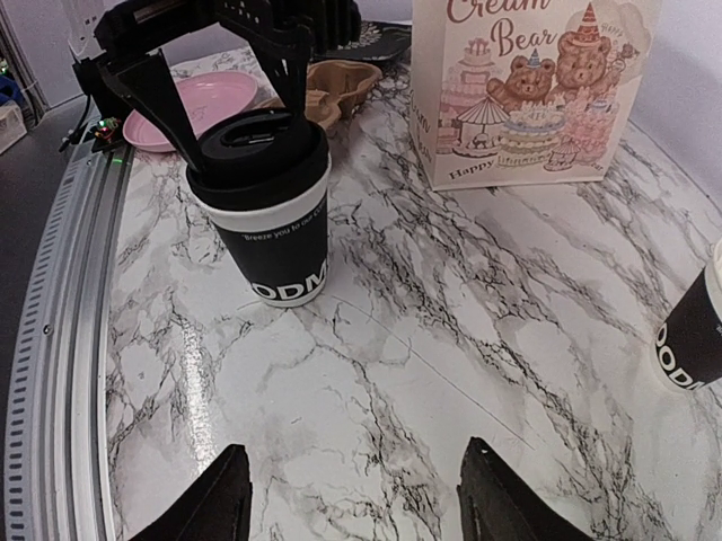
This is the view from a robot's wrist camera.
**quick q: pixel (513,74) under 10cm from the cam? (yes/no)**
No

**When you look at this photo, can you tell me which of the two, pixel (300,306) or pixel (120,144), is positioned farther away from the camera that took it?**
Pixel (120,144)

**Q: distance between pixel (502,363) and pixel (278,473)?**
17.2cm

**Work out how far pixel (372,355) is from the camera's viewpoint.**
27.2cm

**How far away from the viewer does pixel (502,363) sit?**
26.0cm

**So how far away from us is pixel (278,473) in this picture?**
22.3cm

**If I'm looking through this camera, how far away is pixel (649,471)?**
19.6cm

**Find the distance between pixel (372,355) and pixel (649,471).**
22.9cm

